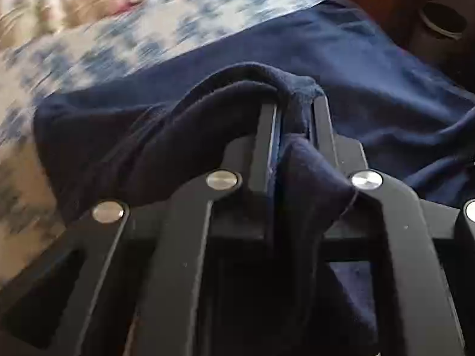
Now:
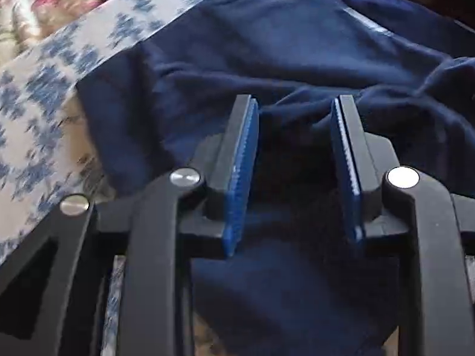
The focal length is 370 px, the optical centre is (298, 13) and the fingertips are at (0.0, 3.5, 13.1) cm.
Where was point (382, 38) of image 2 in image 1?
[426, 79]
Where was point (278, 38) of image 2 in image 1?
[338, 64]
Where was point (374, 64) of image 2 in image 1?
[417, 98]
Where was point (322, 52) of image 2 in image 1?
[375, 82]
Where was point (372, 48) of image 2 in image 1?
[416, 85]
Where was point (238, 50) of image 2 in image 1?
[300, 68]
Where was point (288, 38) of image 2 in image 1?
[346, 65]
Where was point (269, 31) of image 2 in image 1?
[330, 56]
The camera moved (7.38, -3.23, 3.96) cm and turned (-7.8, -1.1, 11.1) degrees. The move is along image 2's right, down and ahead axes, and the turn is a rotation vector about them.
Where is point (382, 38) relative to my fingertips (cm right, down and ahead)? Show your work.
In image 1: (426, 79)
Lens distortion: too large to triangulate
Depth by eye ≈ 35.0 cm
Right of the camera ≈ 8.1 cm
Down from the camera ≈ 2.4 cm
Offset = (right, down, depth) − fingertips = (8.1, 2.4, 35.0) − (0.0, 3.5, 13.1) = (8.1, -1.1, 21.9) cm
Would the fingertips close on that exact spot? no
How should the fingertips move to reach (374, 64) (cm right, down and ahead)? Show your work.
In image 1: (417, 98)
Lens distortion: too large to triangulate
Depth by eye ≈ 32.3 cm
Right of the camera ≈ 6.8 cm
Down from the camera ≈ 4.6 cm
Offset = (right, down, depth) − fingertips = (6.8, 4.6, 32.3) − (0.0, 3.5, 13.1) = (6.8, 1.1, 19.2) cm
Would the fingertips close on that exact spot? no
